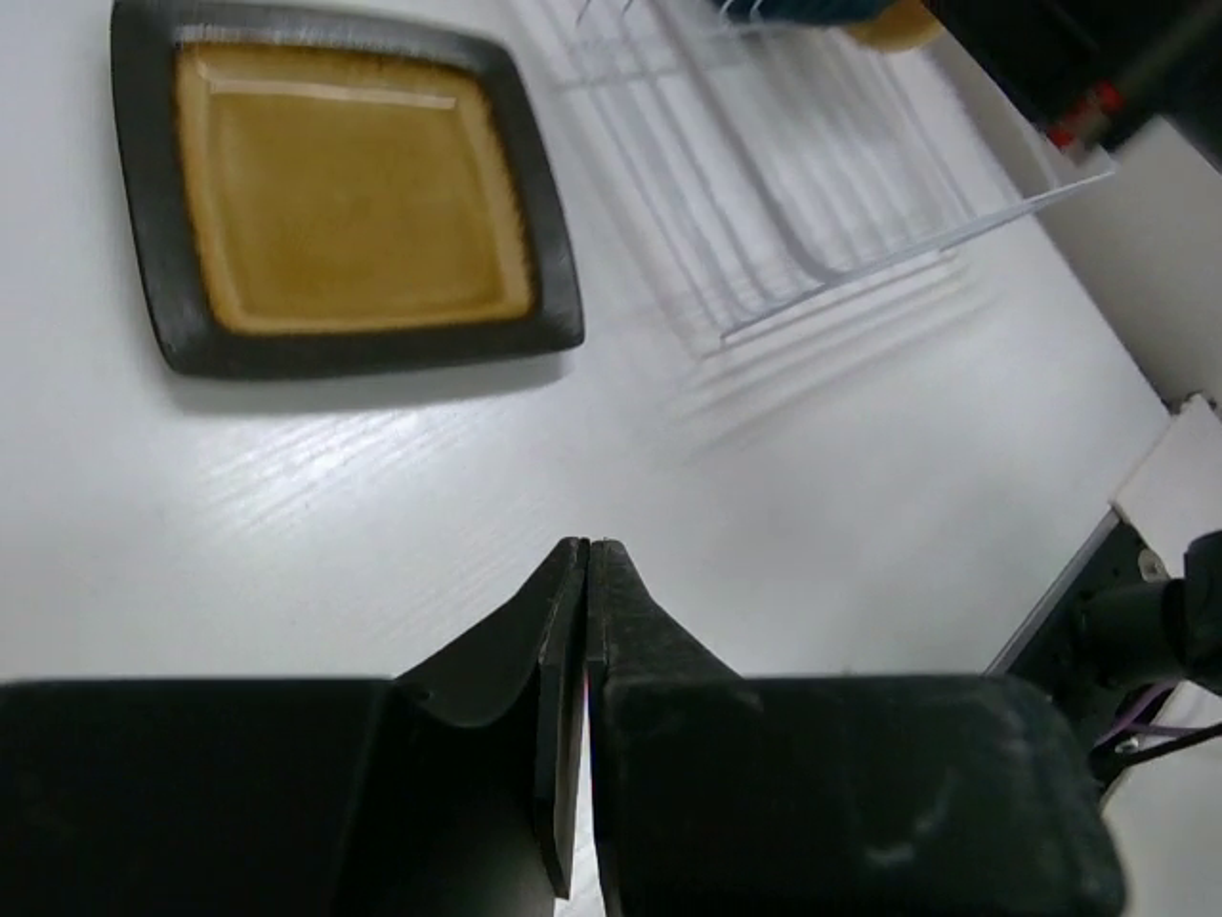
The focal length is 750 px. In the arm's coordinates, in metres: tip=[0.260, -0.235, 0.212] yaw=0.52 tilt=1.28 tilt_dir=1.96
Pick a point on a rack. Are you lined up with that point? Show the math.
Rack: pixel (757, 230)
Going straight down, the gripper lands at: (416, 659)
Offset right in the image ≈ 0.195 m
Offset up in the image ≈ 0.282 m
Image right, in the arm's axes = (cos(yaw), sin(yaw)) = (cos(0.52), sin(0.52)) = (0.868, 0.497)
Image up, in the arm's axes = (-sin(yaw), cos(yaw)) = (-0.497, 0.868)
Move = offset right × image right + offset up × image up = 0.195 × (0.868, 0.497) + 0.282 × (-0.497, 0.868) = (0.029, 0.342) m
New position = tip + move = (0.260, -0.235) + (0.029, 0.342) = (0.289, 0.107) m
Length of the move = √(0.029² + 0.342²) = 0.343 m
Lined up (within 0.02 m)? 0.343 ≥ 0.02, so no
